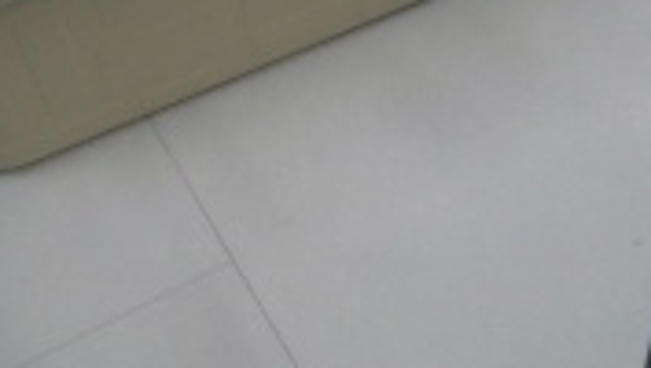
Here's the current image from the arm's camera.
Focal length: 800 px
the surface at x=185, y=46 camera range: 9 inches
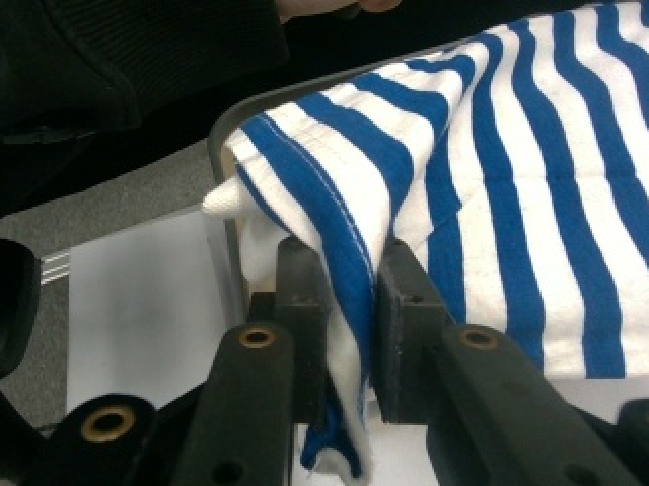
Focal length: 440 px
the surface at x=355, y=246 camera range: 4 inches
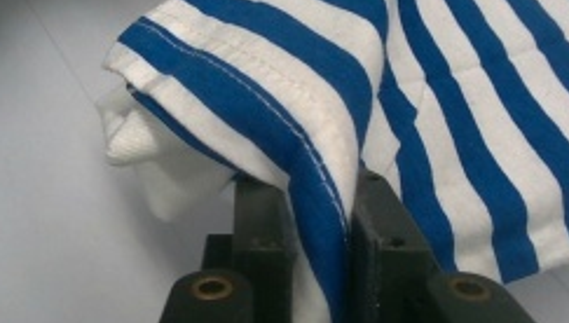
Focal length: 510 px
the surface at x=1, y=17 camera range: 10 inches
